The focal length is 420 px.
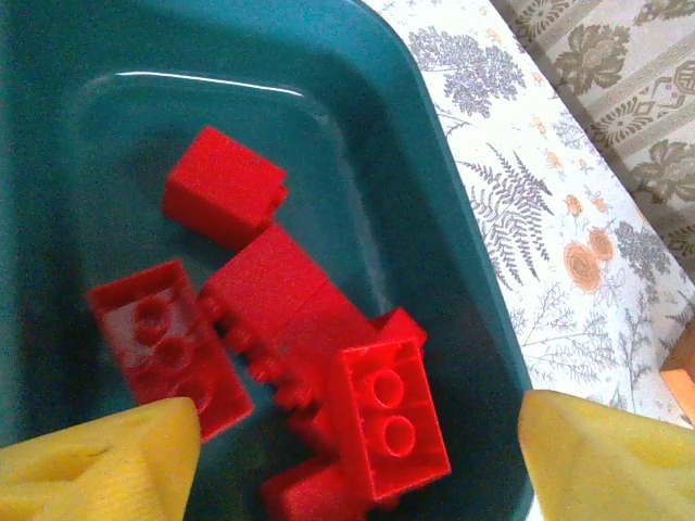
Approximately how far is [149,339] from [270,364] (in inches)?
1.73

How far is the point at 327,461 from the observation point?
0.507 feet

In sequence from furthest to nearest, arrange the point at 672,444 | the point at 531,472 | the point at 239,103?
the point at 239,103 > the point at 531,472 > the point at 672,444

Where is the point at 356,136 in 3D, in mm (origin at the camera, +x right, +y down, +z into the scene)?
(3, -71, 239)

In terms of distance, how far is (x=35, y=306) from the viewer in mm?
114

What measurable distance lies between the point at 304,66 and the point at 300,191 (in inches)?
2.70

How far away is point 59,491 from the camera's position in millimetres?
59

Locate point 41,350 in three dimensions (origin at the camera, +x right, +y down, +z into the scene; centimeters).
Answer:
(-8.4, 2.4, 11.4)

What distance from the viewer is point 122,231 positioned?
0.18m

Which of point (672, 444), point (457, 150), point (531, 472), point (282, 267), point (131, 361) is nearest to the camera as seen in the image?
point (672, 444)

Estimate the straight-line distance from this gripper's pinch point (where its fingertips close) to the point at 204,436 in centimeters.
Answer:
7.6

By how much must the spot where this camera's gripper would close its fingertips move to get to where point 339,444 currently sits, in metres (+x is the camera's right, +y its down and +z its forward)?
(-0.006, 0.032, 0.058)

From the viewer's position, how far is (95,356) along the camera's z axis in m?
0.15

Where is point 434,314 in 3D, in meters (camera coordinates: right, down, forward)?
(0.039, 0.025, 0.199)

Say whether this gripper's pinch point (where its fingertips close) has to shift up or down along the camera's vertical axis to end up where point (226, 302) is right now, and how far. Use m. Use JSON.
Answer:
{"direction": "up", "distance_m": 0.019}

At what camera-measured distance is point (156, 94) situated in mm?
204

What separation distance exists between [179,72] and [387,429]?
0.630ft

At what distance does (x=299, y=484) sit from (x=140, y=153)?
0.15 meters

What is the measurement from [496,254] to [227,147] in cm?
18.9

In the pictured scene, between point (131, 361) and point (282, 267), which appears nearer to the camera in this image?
point (131, 361)

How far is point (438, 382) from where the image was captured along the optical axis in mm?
197

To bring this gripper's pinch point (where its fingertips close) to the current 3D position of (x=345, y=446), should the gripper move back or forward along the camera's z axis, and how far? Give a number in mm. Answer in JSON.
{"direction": "forward", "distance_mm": 53}

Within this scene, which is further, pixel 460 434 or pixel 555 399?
pixel 460 434

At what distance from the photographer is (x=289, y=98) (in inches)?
9.42

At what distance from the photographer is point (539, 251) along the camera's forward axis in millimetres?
305

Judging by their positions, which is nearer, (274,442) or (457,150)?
(274,442)

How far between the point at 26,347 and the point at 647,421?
0.14m
